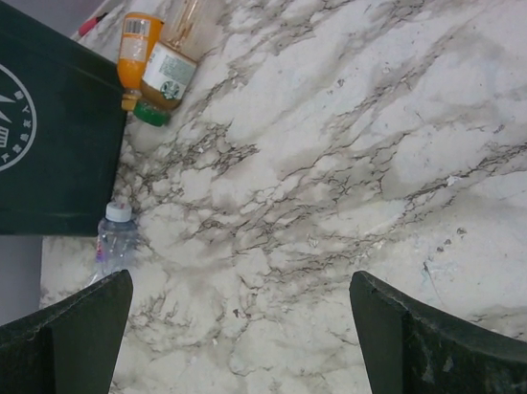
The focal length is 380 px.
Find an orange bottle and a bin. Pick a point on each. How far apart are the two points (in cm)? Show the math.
Orange bottle: at (141, 31), depth ≈ 46.2 cm
Bin: at (34, 119), depth ≈ 45.8 cm
Offset in the image plane ≈ 17.1 cm
Depth offset = 46.2 - 45.8 = 0.4 cm
Distance = √(offset in the image plane² + depth offset²) = √(17.1² + 0.4²) = 17.1 cm
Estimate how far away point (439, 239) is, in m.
0.271
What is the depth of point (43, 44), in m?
0.452
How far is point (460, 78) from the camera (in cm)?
27.1
